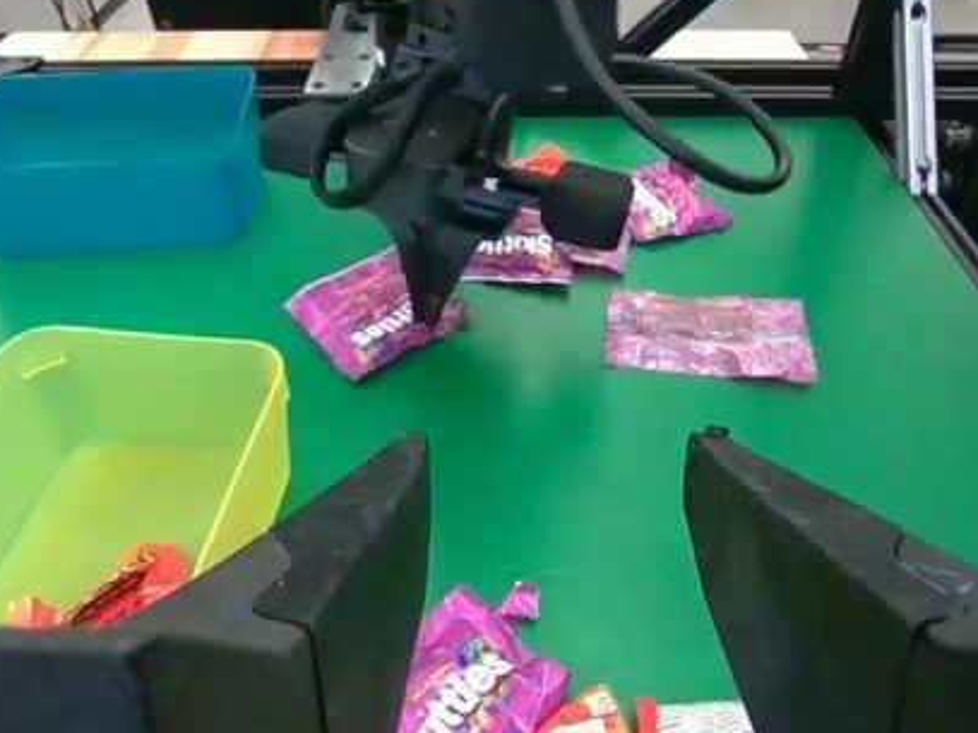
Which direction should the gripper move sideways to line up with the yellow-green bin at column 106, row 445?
left
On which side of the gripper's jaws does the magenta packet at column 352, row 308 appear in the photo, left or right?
left
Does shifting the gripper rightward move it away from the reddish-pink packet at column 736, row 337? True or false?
false
